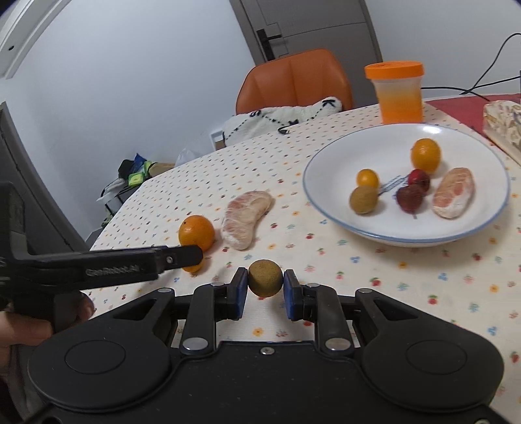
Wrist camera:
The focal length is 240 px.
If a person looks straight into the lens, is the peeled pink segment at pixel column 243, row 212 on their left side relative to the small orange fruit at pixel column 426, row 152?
No.
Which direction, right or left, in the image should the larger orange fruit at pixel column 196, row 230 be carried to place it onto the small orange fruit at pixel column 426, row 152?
Right.
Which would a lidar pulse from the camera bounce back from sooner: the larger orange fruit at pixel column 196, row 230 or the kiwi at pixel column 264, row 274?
The kiwi.
